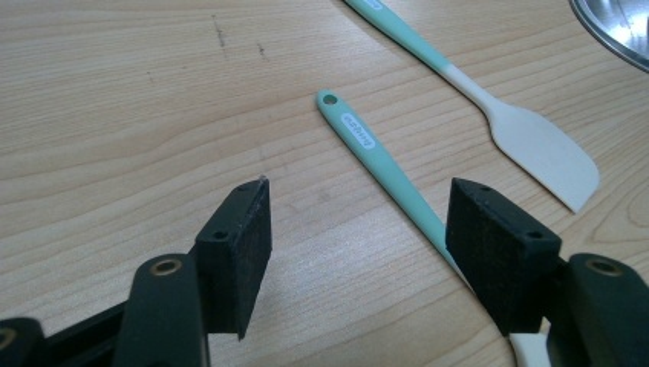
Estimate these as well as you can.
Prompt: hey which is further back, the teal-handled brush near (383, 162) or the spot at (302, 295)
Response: teal-handled brush near (383, 162)

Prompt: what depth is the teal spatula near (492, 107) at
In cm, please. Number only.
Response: 19.1

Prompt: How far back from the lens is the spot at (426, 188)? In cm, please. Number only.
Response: 16.6

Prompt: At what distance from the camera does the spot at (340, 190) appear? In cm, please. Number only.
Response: 16.1

